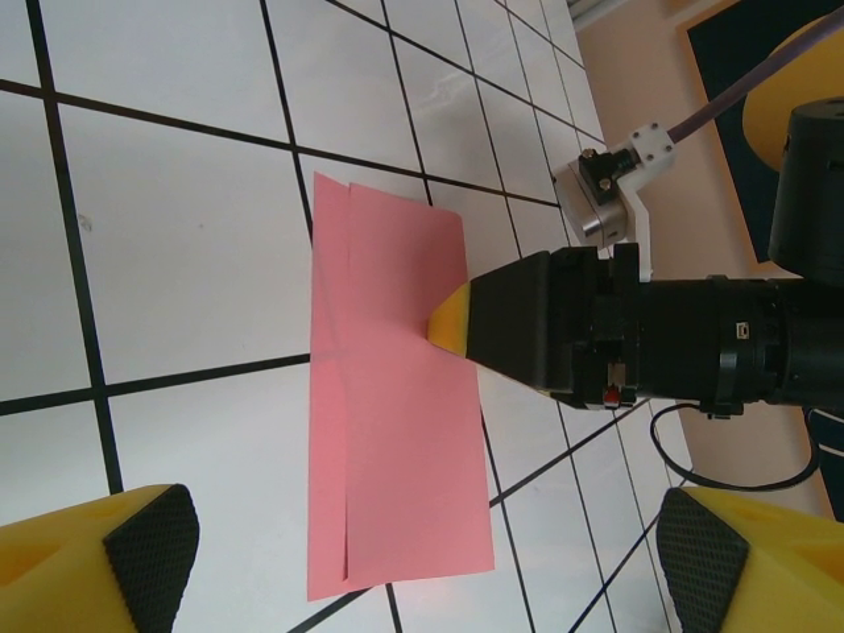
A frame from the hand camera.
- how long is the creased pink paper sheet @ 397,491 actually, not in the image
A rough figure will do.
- Around 20 cm.
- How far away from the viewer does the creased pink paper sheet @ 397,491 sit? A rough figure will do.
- Around 25 cm.
